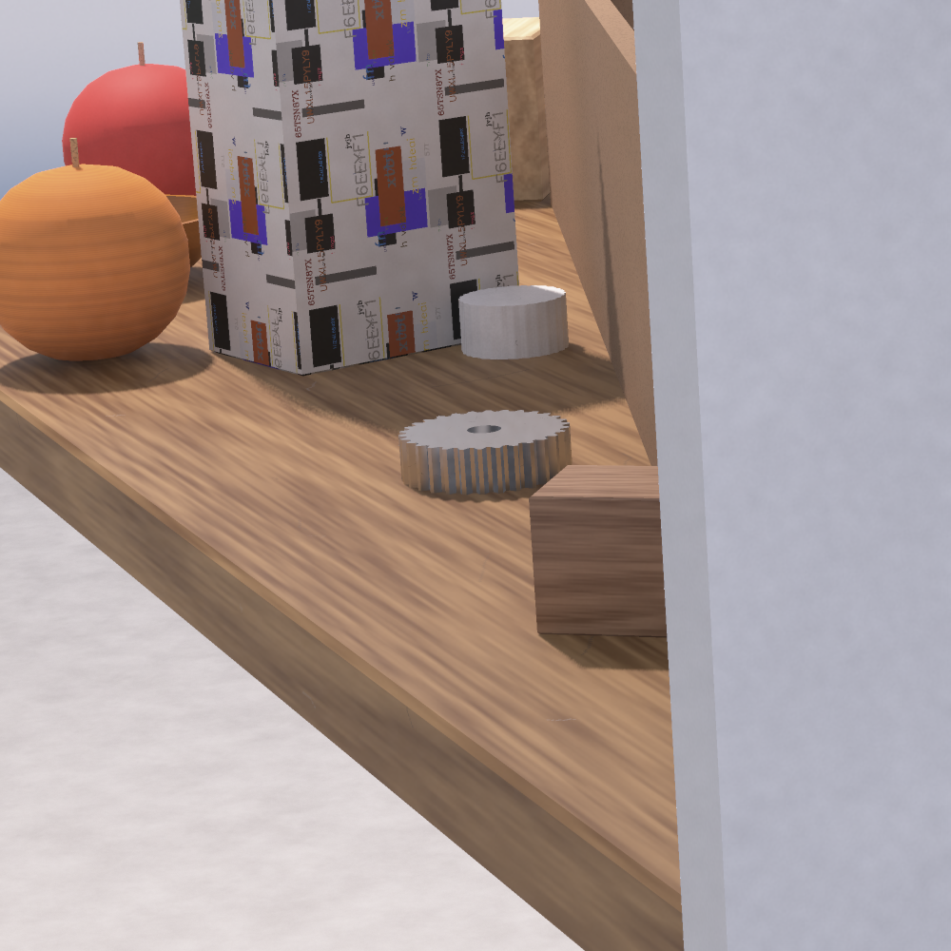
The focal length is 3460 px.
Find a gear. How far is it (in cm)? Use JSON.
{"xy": [484, 452], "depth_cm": 101.0}
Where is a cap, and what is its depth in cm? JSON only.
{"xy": [514, 321], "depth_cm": 119.4}
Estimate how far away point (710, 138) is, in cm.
60.2
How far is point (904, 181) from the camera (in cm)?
61.7
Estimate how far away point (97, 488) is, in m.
1.08
